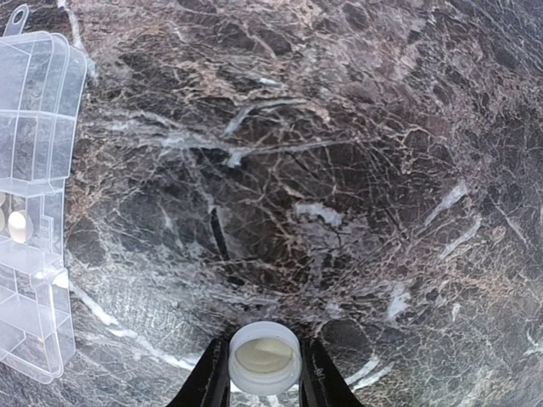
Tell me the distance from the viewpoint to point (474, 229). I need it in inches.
I'd estimate 3.6 inches.
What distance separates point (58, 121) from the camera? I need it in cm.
Around 7.7 centimetres.
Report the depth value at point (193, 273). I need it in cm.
Around 9.1 centimetres.
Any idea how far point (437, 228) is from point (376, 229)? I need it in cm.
Around 2.5 centimetres, point to point.
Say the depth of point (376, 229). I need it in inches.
3.6 inches from the camera.
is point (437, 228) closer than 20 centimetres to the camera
yes
